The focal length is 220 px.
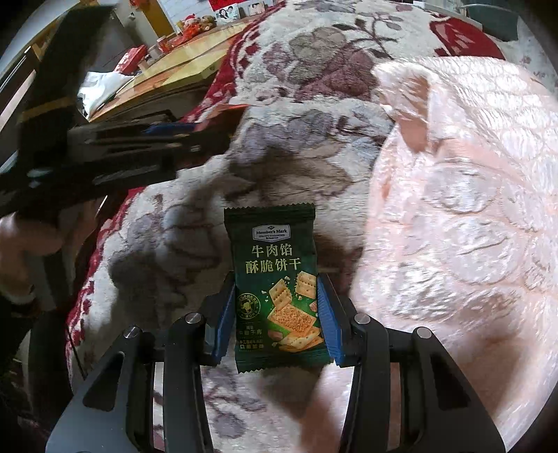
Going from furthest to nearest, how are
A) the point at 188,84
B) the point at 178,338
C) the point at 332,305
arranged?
the point at 188,84
the point at 332,305
the point at 178,338

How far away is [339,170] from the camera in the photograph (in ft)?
0.586

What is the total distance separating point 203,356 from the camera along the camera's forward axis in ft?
0.205

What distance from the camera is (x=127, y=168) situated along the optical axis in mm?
78

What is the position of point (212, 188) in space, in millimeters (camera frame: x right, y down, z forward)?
(-60, -38, 194)

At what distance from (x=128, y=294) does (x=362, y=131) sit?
0.897 feet

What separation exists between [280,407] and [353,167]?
198mm

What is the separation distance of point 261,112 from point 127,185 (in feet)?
0.635

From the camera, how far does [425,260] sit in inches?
2.80

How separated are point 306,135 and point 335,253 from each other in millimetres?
124

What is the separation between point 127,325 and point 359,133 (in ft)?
0.959

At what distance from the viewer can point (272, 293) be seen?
0.345ft

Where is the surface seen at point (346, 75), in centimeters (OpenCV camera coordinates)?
(9.1, -20.0, 21.7)

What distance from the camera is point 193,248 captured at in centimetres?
16.9

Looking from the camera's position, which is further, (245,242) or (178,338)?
(245,242)

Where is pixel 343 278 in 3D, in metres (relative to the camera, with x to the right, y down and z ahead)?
(0.046, 0.035, 0.140)

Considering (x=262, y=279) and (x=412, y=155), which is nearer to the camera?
(x=262, y=279)

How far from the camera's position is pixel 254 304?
103 millimetres

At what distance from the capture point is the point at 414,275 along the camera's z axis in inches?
2.93

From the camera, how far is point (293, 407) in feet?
0.334

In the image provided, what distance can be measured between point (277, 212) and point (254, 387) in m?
0.113

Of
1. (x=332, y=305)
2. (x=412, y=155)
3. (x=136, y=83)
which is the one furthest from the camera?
(x=136, y=83)

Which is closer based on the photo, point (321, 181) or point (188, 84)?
point (321, 181)
